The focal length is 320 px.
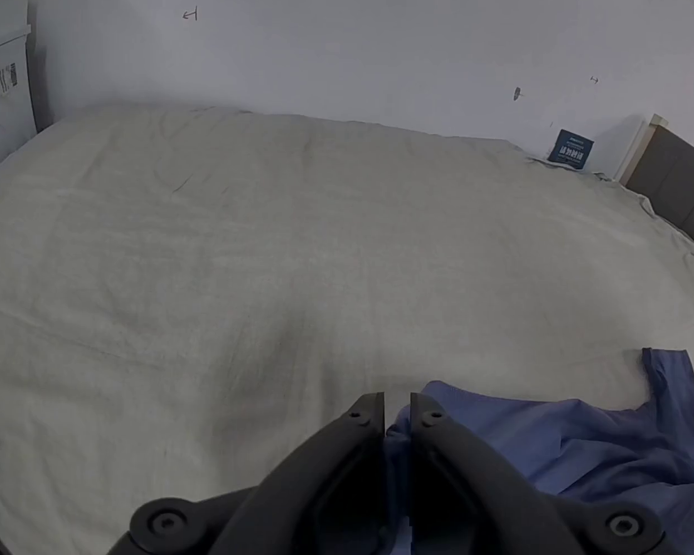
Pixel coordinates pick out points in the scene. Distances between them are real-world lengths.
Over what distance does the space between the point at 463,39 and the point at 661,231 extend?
0.82 m

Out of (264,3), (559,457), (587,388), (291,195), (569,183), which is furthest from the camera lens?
(569,183)

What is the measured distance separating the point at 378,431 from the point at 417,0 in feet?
3.05

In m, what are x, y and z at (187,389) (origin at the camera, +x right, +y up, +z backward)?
(-0.142, -0.098, -0.246)

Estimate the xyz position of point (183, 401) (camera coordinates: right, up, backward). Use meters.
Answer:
(-0.142, -0.105, -0.239)

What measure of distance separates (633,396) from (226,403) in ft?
1.53

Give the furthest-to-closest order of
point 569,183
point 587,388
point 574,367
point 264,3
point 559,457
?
point 569,183 > point 264,3 > point 574,367 > point 587,388 > point 559,457

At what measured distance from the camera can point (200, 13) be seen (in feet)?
1.98

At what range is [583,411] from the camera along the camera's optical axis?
0.21 meters

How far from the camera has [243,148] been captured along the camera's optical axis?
567 mm

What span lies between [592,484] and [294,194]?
52.1cm

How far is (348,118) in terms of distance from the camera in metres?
0.84

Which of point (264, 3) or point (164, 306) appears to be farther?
point (264, 3)

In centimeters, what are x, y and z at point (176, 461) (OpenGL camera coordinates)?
(-14.1, -14.5, -20.4)

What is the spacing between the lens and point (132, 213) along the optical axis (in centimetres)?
39.0

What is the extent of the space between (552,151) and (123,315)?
123.2 cm

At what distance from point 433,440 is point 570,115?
1176mm

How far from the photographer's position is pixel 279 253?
0.38 m

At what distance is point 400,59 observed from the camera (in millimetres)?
719

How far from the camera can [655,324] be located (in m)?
0.36

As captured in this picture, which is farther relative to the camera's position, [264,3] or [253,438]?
[264,3]

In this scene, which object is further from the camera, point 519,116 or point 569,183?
point 519,116

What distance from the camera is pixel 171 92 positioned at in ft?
2.48
